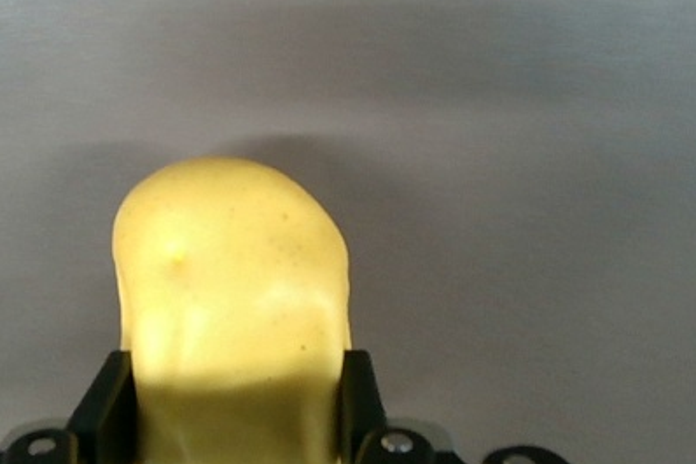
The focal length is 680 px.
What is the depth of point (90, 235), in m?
0.198
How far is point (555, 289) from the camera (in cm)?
20.7
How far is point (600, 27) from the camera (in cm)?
19.3
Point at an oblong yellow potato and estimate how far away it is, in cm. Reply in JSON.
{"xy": [228, 253], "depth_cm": 13.8}
